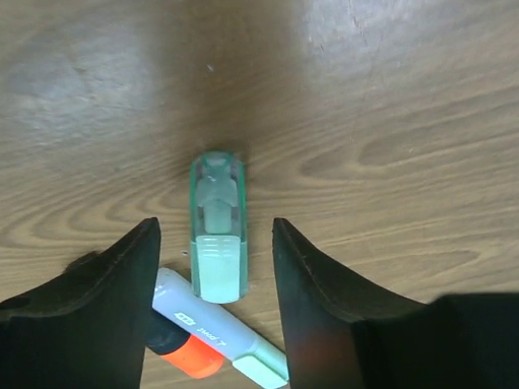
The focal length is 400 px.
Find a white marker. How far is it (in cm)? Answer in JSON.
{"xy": [204, 320], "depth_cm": 20.7}
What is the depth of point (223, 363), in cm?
26.2
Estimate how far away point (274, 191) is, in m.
0.172
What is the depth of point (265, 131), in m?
0.154
